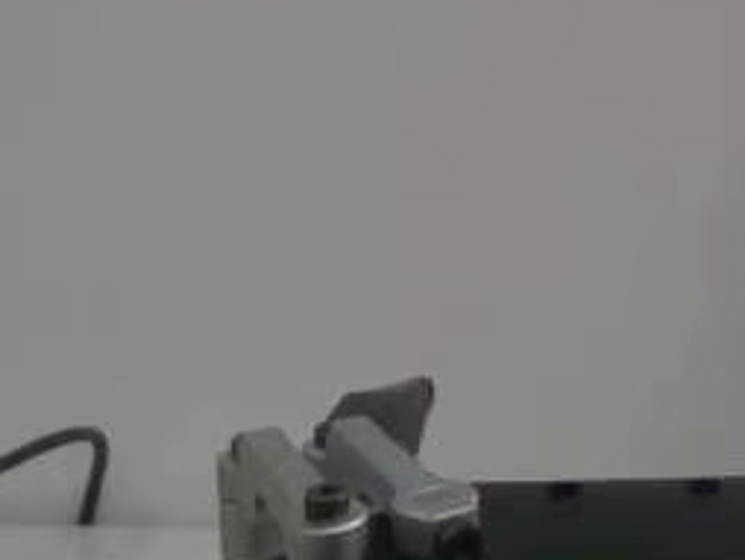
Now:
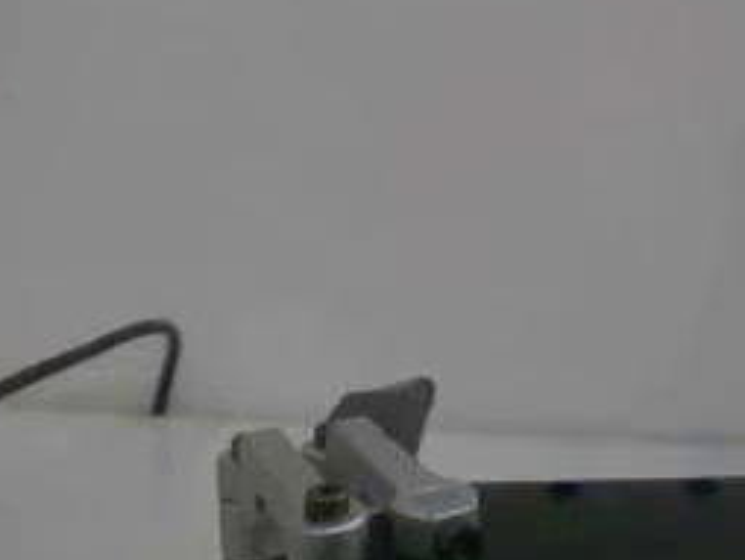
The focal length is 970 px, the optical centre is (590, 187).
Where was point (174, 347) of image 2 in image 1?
[101, 454]
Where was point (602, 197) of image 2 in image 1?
[539, 286]
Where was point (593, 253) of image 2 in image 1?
[532, 342]
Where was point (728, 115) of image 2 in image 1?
[662, 202]
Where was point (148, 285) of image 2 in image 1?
[76, 389]
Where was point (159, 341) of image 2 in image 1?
[86, 449]
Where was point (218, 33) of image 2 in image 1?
[151, 132]
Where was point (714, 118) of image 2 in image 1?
[648, 205]
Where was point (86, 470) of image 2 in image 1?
out of view
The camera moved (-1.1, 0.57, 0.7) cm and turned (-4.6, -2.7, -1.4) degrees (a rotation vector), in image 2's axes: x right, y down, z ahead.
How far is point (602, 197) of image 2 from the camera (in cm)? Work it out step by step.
Same point in image 1: (539, 286)
Lens distortion: small
Without the rotation = (539, 286) rotated by (4.6, 2.7, 1.4) degrees = (583, 207)
Parallax in x = 583 - 602 = -19 px
Pixels from centre = 583 - 590 = -7 px
Depth = (focal length * move right - pixels from centre * move ahead) / parallax = (970 * (-1.1) - (-7) * 0.7) / (-19) = (-1067 - (-4.9)) / (-19) = -1062.1 / (-19) = 55.9 cm
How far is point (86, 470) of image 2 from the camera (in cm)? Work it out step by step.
Same point in image 1: out of view, so can't triangulate
Depth by eye ≈ 44.9 cm
